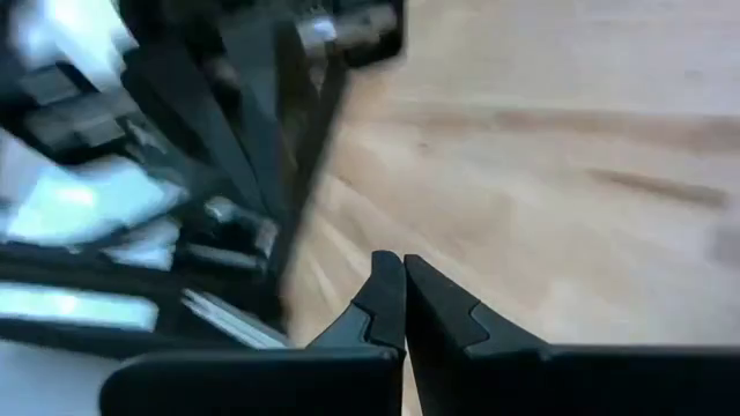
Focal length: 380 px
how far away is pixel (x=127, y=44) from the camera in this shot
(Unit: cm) 14cm.
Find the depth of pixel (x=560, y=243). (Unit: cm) 14cm.
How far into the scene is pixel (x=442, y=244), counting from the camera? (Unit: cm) 19cm.
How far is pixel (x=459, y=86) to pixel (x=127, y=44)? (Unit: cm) 16cm.
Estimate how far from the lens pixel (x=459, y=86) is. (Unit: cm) 21cm.
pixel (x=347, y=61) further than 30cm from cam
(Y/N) N.
